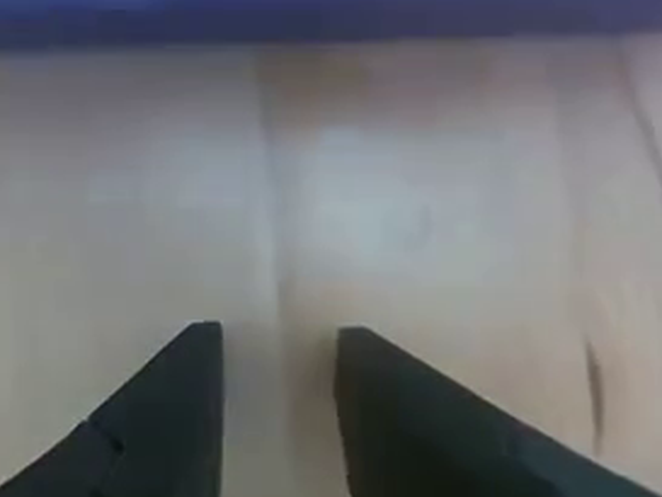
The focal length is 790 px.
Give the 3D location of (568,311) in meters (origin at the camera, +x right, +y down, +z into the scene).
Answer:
(0.033, 0.009, 0.118)

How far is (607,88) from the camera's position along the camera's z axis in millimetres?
122

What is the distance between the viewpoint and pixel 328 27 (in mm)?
105

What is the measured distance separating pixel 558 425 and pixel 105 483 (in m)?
0.075

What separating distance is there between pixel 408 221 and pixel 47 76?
5.5cm

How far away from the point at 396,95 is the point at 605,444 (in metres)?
0.057

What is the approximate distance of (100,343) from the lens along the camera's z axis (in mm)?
106

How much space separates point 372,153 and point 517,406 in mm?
41

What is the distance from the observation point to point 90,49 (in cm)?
10.5

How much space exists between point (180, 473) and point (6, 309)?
51 mm

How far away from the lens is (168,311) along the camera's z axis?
108mm

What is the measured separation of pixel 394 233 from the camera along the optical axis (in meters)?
0.114

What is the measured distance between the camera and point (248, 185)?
111mm

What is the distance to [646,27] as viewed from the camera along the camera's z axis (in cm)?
12.0

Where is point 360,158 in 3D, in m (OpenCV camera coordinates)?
(0.004, -0.013, 0.114)

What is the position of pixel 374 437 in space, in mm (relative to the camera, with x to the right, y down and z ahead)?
(4, 21, 90)

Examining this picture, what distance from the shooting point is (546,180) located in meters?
0.119
